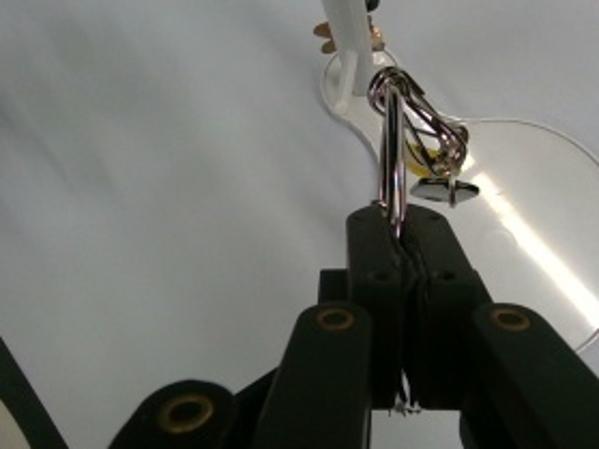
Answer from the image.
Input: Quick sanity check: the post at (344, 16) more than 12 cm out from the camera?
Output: yes
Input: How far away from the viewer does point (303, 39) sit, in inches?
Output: 13.5 in
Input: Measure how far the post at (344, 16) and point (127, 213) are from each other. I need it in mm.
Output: 232 mm
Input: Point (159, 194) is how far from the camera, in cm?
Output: 36.4 cm
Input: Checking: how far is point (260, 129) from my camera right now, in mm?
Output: 348 mm
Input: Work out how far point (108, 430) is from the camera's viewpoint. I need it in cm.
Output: 36.5 cm
